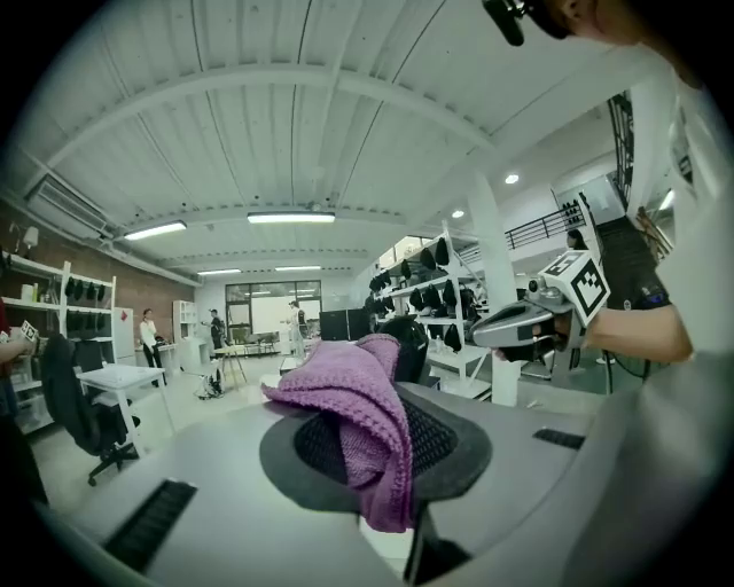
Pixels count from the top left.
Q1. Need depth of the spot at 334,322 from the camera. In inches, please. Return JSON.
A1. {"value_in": 100.3}

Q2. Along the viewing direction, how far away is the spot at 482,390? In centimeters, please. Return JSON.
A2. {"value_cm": 160.2}

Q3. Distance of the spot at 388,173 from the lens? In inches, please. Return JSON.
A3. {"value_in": 77.4}

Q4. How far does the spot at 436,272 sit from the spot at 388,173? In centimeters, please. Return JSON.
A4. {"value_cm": 141.0}

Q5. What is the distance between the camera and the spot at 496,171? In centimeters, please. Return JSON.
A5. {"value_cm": 148.4}

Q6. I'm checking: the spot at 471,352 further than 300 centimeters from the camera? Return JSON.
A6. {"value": false}

